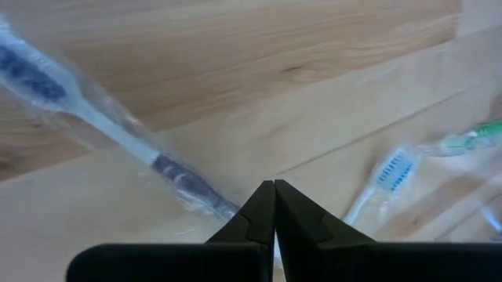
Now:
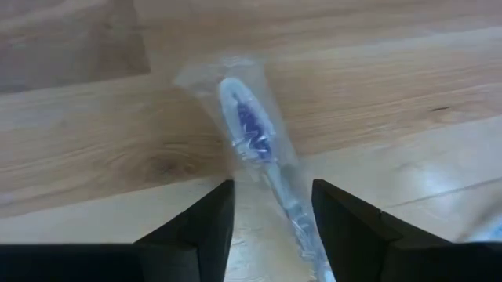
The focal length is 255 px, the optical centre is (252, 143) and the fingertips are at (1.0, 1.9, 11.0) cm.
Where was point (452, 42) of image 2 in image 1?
[281, 3]
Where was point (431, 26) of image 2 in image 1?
out of view
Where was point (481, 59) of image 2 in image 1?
[314, 18]
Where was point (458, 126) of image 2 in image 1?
[315, 85]
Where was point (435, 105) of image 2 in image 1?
[286, 65]
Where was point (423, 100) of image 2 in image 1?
[271, 61]
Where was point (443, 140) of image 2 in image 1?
[304, 100]
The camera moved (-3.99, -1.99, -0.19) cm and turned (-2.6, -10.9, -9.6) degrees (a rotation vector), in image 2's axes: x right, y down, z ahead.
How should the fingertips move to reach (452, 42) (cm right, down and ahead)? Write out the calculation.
In image 1: (281, 3)
Lens distortion: small
Without the rotation = (281, 3) rotated by (2.6, 10.9, 9.6) degrees = (359, -8)
Disparity in x = 359 − 452 = -93 px
Pixels from centre = 359 − 252 = 107 px
Depth = (focal length × move right − pixels from centre × move ahead) / disparity = (255 × (-3.99) − 107 × (-0.19)) / (-93) = (-1017.45 − (-20.33)) / (-93) = -997.12 / (-93) = 10.7 cm
Right of the camera = (x − centre x) × depth / focal length = (452 − 252) × 10.7 / 255 = 8.4 cm
Down from the camera = (y − centre y) × depth / focal length = (42 − 143) × 10.7 / 255 = -4.2 cm
From the fingertips = (right, down, depth) − fingertips = (8.4, -4.2, 10.7) − (1.0, 1.9, 11.0) = (7.4, -6.1, -0.3) cm
Between the fingers? no
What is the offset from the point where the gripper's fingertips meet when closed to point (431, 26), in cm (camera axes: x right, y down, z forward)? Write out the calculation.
In image 1: out of view, so can't triangulate
Estimated depth ≈ 9.8 cm
Right of the camera ≈ 7.0 cm
Down from the camera ≈ -4.6 cm
From the fingertips = (right, down, depth) − fingertips = (7.0, -4.6, 9.8) − (1.0, 1.9, 11.0) = (6.0, -6.5, -1.2) cm
Between the fingers? no
